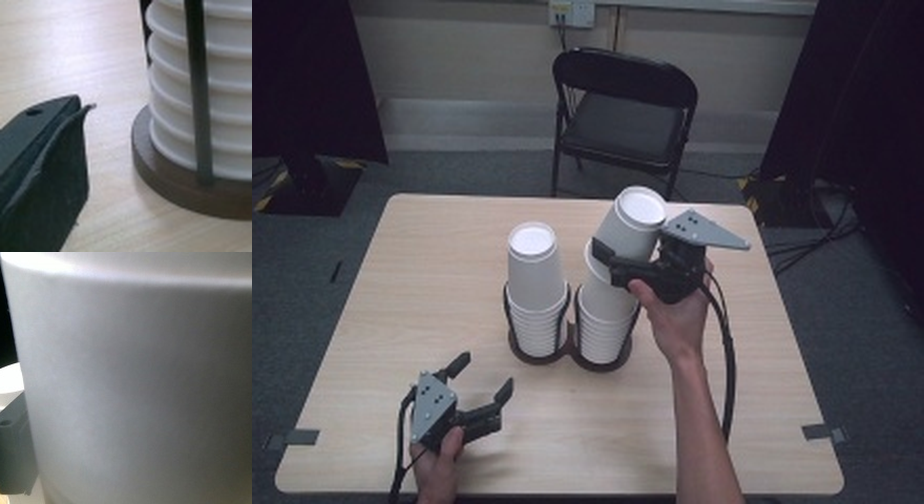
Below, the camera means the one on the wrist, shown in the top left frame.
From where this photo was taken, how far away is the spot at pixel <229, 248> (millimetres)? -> 180 mm
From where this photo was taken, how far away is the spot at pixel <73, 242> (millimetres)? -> 191 mm
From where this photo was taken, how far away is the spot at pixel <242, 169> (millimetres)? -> 191 mm
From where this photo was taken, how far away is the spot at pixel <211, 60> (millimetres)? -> 171 mm
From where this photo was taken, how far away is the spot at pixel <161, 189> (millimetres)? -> 207 mm
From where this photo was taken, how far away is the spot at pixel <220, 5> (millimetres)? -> 158 mm
